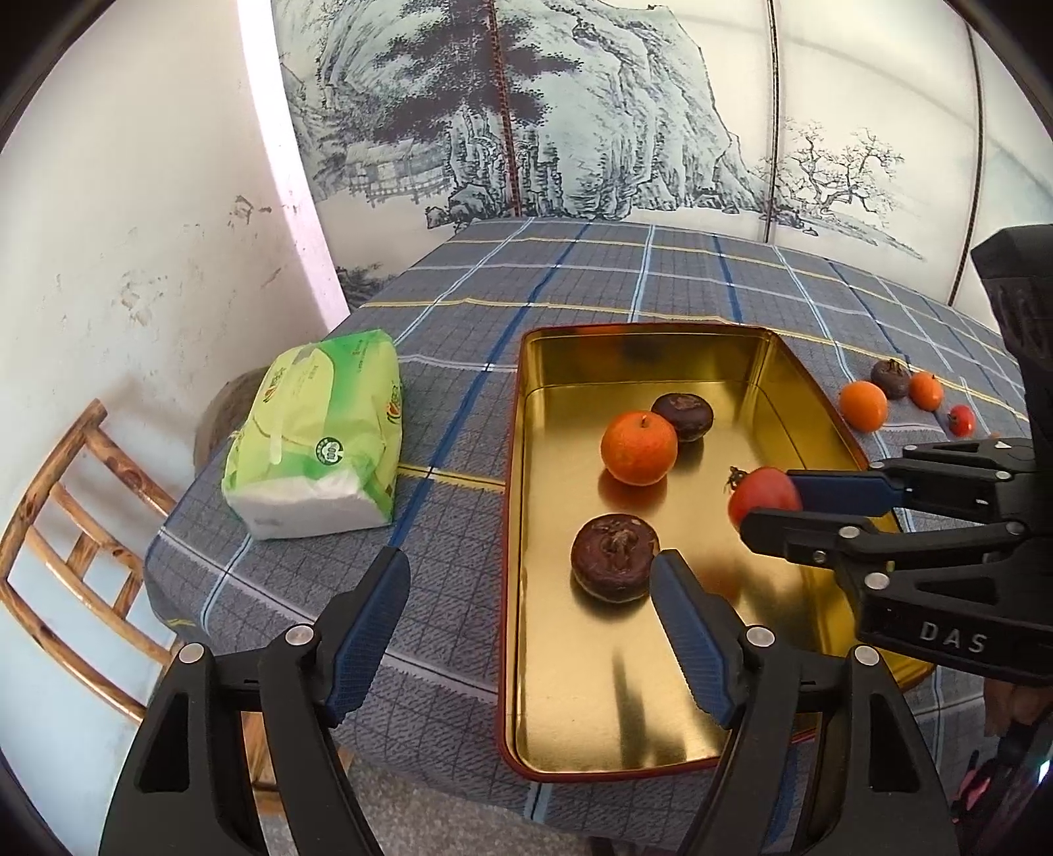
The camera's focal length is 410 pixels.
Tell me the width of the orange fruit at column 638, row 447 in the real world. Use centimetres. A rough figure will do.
4
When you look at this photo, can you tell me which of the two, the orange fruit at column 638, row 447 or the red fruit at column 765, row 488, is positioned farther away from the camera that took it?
orange fruit
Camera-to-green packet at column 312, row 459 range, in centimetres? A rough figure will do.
19
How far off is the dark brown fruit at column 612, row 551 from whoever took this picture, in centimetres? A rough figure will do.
16
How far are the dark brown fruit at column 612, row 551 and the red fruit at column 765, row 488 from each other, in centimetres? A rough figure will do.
7
